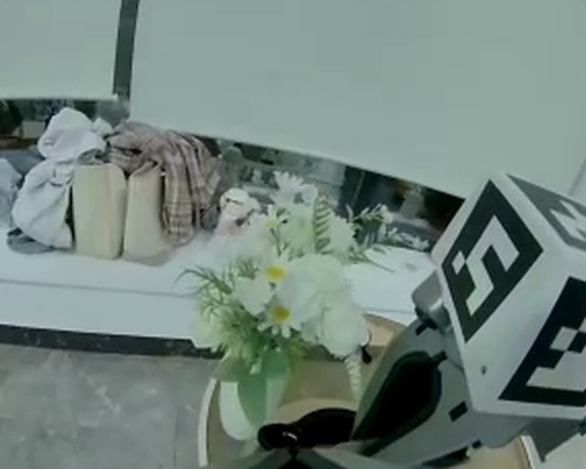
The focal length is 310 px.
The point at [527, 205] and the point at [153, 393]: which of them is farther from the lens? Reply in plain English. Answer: Of the point at [527, 205] and the point at [153, 393], the one sitting further away is the point at [153, 393].
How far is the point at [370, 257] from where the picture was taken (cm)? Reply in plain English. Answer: The camera sees the point at [370, 257] at a depth of 113.5 centimeters.
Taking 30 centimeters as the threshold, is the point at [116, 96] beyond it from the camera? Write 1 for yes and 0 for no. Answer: 1
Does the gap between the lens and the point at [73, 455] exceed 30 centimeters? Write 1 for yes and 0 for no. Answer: 1
